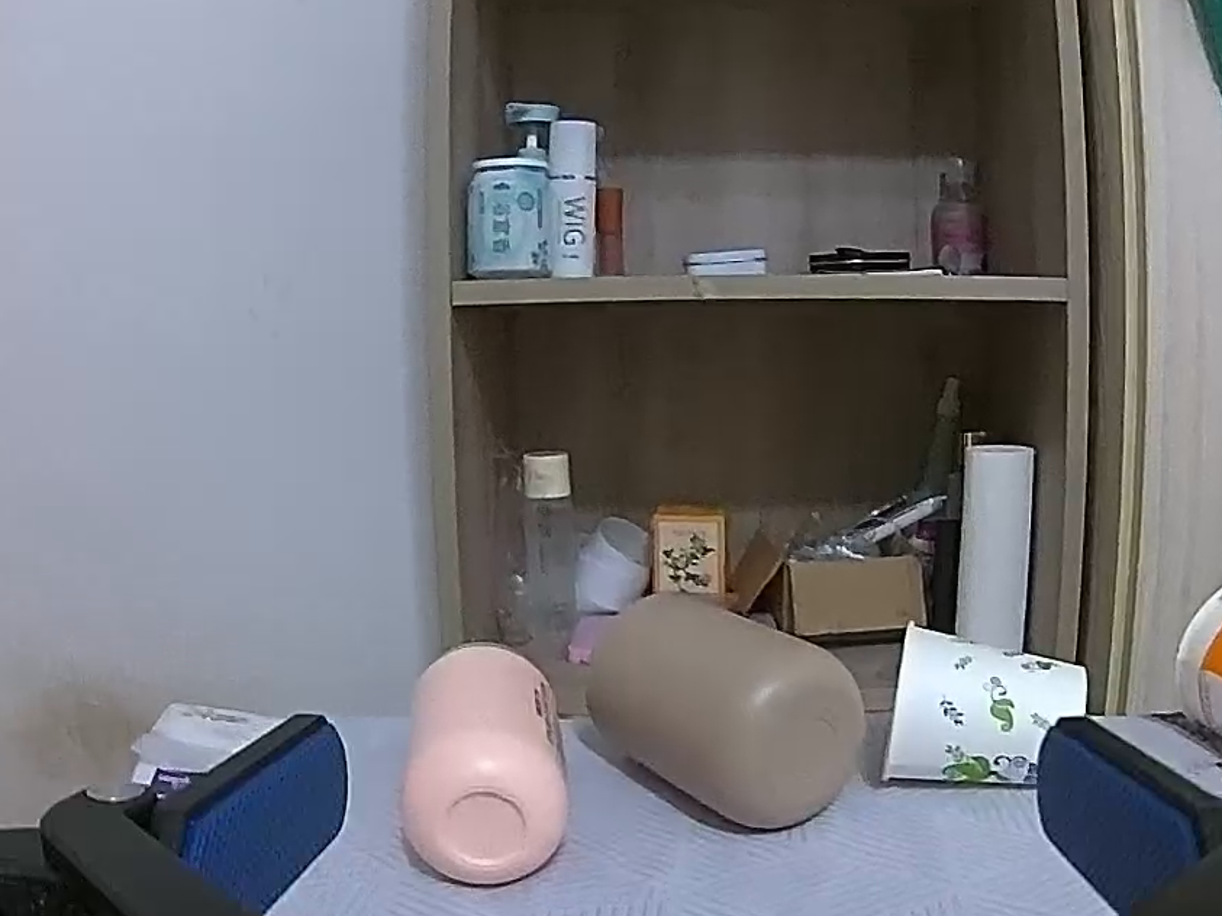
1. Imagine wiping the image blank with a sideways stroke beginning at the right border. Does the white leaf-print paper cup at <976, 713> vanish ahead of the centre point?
yes
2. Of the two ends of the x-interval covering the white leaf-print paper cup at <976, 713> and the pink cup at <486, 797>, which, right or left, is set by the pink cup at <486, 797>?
left
